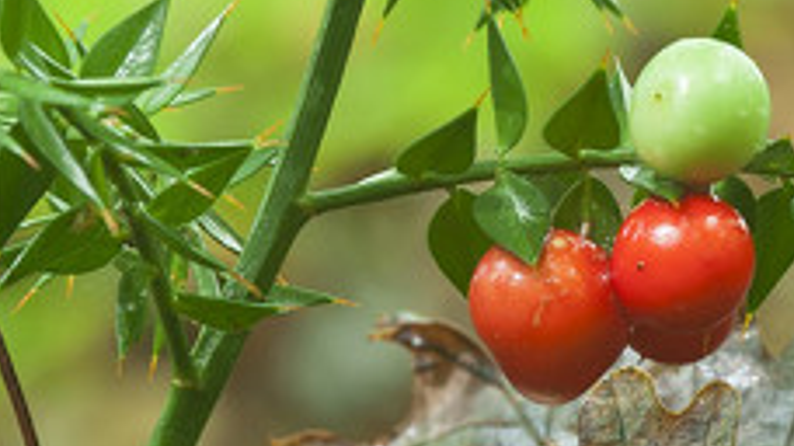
What's the biggest dimension of the berry cluster at (649,249)? (Unit: centimeters) Leave out the unit.
Answer:
3.1
Compute the depth of the berry cluster at (649,249) in camera coordinates. (Unit: centimeters) Leave out the unit.
Answer:
29.5
Not the length, the width: how wide is the red berry at (548,315)? (Unit: centimeters) Leave out the unit.
Answer:
1.3
